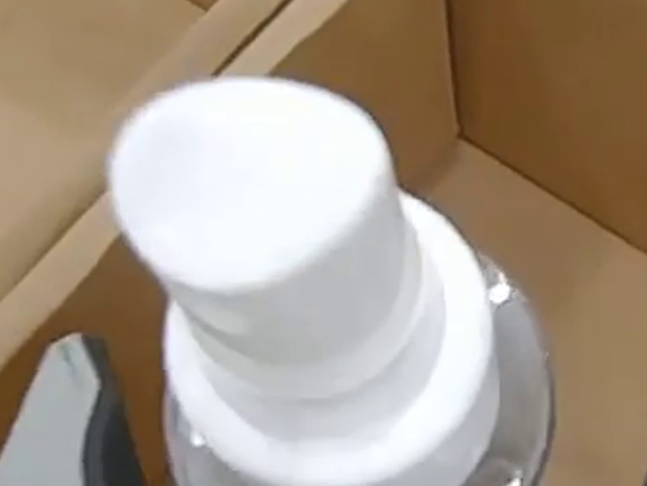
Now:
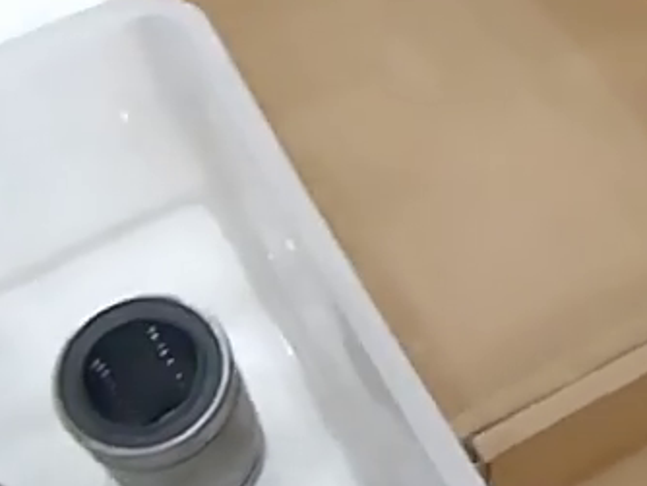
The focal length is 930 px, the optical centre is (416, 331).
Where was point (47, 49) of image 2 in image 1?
out of view
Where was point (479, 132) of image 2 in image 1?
out of view
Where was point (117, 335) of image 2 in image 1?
out of view
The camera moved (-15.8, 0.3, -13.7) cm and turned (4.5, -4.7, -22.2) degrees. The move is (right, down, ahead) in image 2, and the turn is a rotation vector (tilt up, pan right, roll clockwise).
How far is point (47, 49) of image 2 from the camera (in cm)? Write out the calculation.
In image 1: out of view, so can't triangulate
Estimated depth ≈ 28.7 cm
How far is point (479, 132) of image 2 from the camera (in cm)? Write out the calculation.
In image 1: out of view, so can't triangulate
Estimated depth ≈ 38.6 cm
